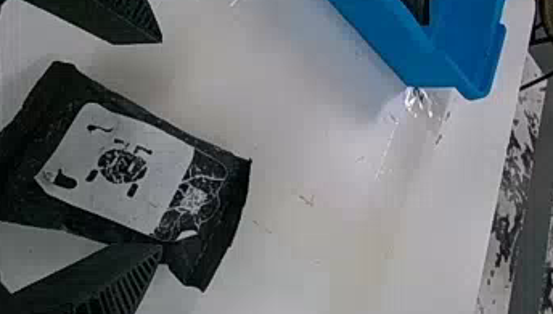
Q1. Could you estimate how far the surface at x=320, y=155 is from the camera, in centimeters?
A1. 30.3 cm

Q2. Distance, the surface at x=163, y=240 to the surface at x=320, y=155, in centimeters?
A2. 15.4 cm

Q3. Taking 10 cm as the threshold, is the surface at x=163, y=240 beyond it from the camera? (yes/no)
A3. yes

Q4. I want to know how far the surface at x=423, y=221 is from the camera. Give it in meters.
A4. 0.366 m

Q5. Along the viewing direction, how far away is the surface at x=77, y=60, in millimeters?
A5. 212 mm

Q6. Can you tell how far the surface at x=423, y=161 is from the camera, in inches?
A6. 14.9 in

